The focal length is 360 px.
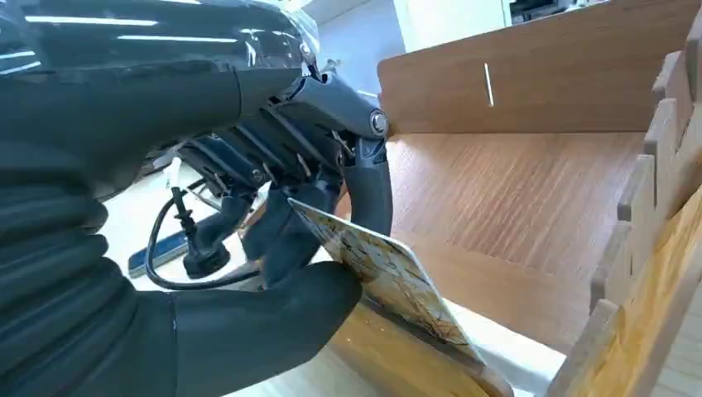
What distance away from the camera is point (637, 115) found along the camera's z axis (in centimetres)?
17.2

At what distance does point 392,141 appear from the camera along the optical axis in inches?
11.46

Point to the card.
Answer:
(377, 278)

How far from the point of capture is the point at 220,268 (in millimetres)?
293

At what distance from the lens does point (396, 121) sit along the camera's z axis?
0.947ft
